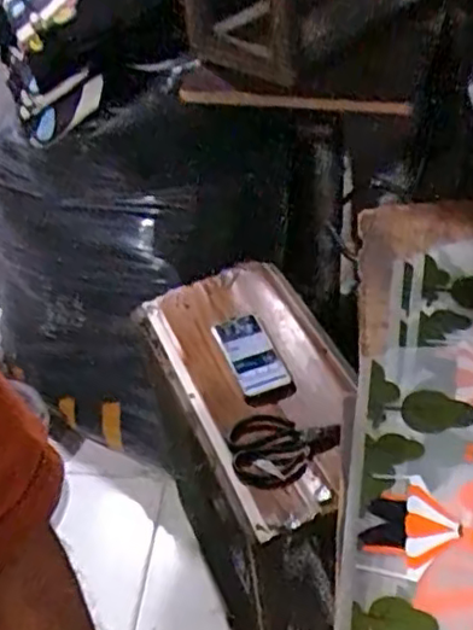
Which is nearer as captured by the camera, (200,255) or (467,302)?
(467,302)

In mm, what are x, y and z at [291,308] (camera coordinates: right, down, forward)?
(86, -9, 1130)

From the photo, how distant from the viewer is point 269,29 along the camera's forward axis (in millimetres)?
1227

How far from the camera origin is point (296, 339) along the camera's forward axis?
108.0 cm

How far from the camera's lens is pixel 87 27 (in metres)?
1.411

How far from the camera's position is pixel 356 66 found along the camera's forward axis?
1301 millimetres

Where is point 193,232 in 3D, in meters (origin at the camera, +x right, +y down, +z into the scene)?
(-0.082, -0.159, 1.422)

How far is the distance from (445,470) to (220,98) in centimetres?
76.7

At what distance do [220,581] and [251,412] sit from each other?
0.546 m

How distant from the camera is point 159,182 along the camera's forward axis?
1.395m

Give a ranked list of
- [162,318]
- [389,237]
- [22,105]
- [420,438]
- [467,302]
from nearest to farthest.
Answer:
[420,438], [467,302], [389,237], [162,318], [22,105]

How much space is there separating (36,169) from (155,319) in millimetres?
478

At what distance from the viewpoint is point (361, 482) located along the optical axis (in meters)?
0.673

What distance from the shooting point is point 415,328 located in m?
0.800

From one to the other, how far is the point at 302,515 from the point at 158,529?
0.772 m

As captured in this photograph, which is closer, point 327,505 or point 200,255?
point 327,505

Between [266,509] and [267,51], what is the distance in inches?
29.49

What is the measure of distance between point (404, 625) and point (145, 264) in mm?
988

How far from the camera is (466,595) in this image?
0.574 meters

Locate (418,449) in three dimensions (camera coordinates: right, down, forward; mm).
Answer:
(174, 129, 681)

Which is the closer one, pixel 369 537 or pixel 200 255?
pixel 369 537

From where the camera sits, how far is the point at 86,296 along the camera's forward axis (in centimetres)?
152.1

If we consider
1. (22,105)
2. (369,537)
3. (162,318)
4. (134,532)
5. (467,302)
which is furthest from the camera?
(134,532)
